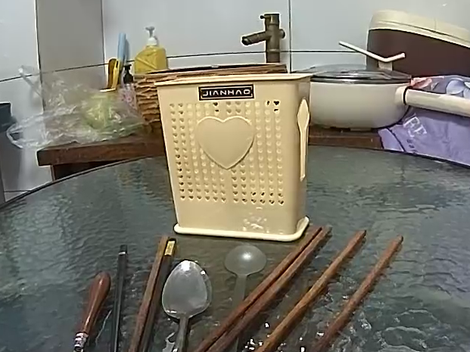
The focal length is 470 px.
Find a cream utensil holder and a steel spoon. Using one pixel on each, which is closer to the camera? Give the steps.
Cream utensil holder: at (235, 132), depth ≈ 41.5 cm
Steel spoon: at (189, 290), depth ≈ 33.2 cm
Comparison: 33.2 < 41.5
Closer to the camera: steel spoon
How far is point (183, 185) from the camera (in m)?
0.454
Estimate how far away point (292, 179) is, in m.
0.424
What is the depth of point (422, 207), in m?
0.535
